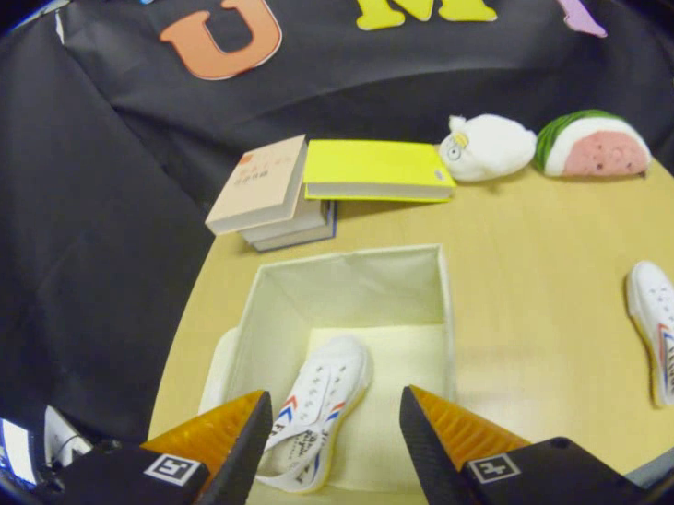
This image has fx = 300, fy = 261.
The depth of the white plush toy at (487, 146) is 44.2 cm.
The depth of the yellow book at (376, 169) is 50.2 cm.
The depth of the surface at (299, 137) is 62.5 cm.
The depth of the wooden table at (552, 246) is 37.0 cm.
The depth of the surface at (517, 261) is 37.8 cm.
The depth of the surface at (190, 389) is 40.0 cm.
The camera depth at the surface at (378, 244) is 49.4 cm.
